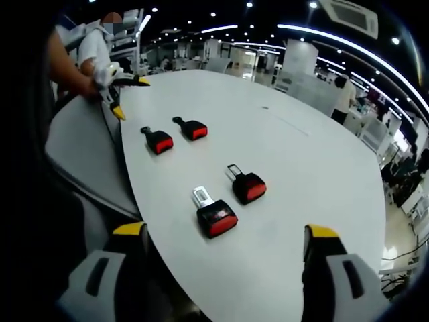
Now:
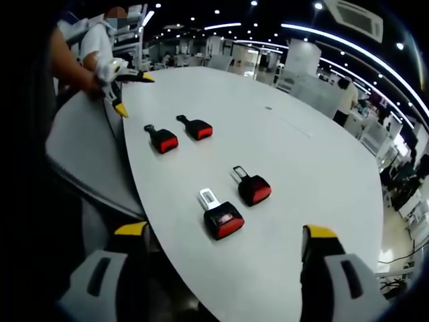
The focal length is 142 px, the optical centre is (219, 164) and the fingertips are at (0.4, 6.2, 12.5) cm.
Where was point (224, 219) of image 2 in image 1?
[217, 217]
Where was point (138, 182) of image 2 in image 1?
[133, 182]
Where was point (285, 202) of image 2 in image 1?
[281, 200]
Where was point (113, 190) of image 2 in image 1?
[111, 190]
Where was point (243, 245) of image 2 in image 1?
[238, 243]
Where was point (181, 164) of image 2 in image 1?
[176, 164]
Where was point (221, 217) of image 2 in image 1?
[214, 215]
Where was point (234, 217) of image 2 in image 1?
[228, 215]
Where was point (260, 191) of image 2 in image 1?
[254, 188]
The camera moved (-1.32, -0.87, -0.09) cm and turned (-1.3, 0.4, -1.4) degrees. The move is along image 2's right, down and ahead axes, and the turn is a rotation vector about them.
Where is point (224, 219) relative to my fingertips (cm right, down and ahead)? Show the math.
Same point in image 1: (217, 217)
Lens distortion: small
Corrected for the turn = (217, 217) rotated by (1.3, -0.4, 1.4) degrees = (215, 213)
Parallax in x = 215 − 224 = -9 px, too small to triangulate
Depth by eye ≈ 19.5 cm
Right of the camera ≈ 0.7 cm
Down from the camera ≈ 7.9 cm
Offset = (right, down, depth) − fingertips = (0.7, 7.9, 19.5) − (0.4, 6.2, 12.5) = (0.3, 1.7, 7.0) cm
Between the fingers? no
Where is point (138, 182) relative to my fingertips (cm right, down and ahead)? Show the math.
Same point in image 1: (133, 182)
Lens distortion: too large to triangulate
Depth by eye ≈ 24.9 cm
Right of the camera ≈ -16.1 cm
Down from the camera ≈ 3.5 cm
Offset = (right, down, depth) − fingertips = (-16.1, 3.5, 24.9) − (0.4, 6.2, 12.5) = (-16.5, -2.7, 12.4) cm
Between the fingers? no
